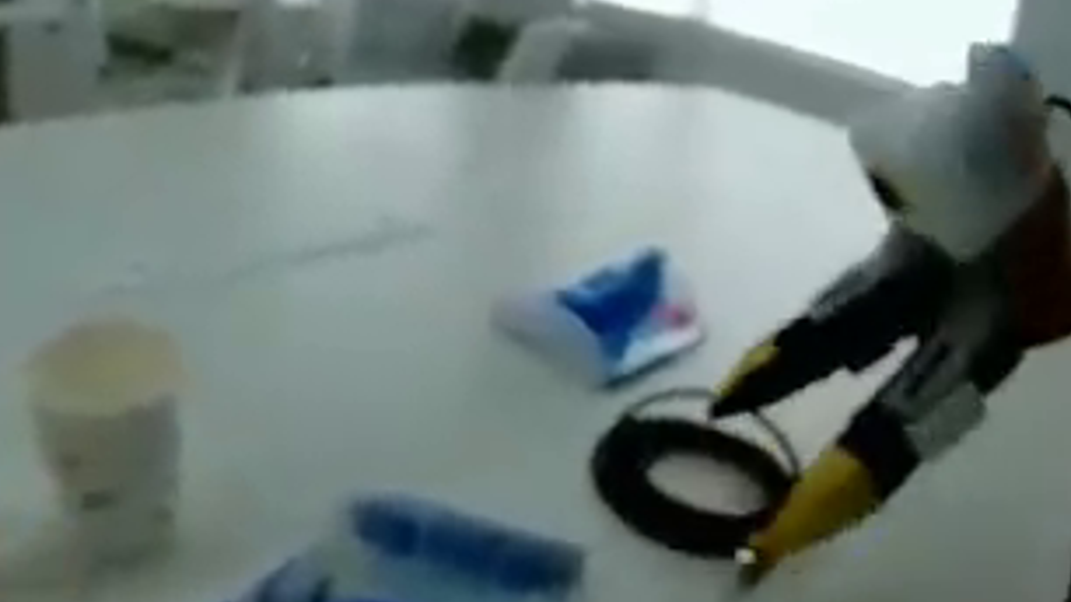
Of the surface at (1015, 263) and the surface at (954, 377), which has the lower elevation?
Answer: the surface at (954, 377)
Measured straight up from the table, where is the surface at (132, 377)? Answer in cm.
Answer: roughly 6.7 centimeters
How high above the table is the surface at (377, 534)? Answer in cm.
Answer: roughly 1.9 centimeters
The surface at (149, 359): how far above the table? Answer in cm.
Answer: roughly 7.1 centimeters
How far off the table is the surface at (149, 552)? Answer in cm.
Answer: roughly 0.0 centimeters
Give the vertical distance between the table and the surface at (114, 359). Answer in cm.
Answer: roughly 7.0 centimeters
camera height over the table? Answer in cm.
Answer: roughly 22.5 centimeters
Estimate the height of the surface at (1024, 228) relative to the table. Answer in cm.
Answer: roughly 18.5 centimeters
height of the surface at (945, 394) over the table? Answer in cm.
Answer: roughly 12.0 centimeters
